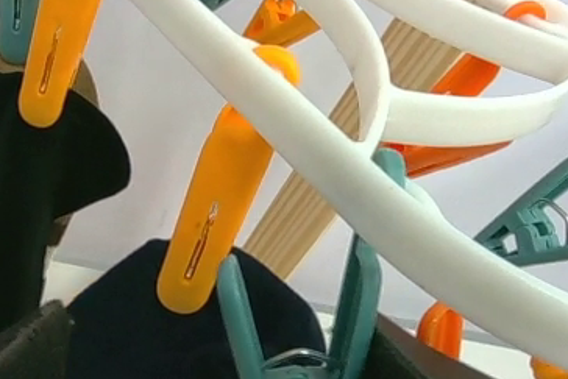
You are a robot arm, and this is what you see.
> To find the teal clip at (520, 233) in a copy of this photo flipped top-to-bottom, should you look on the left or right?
Right.
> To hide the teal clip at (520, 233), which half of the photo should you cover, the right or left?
Right.
